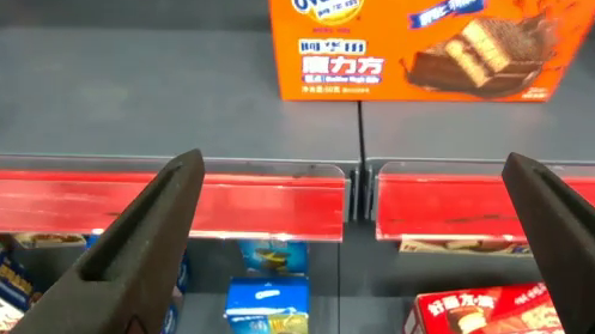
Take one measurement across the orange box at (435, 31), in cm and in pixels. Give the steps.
Real size ≈ 17.8 cm
Opposite edges: (273, 31), (587, 31)
Size in pixels = 587 - 273 = 314 px
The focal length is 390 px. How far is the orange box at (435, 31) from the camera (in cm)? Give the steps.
Distance = focal length * real size / size in pixels = 390 * 17.8 / 314 = 22.1 cm
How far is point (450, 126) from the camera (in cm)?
24.7
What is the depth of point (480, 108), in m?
0.259
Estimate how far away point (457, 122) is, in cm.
25.0
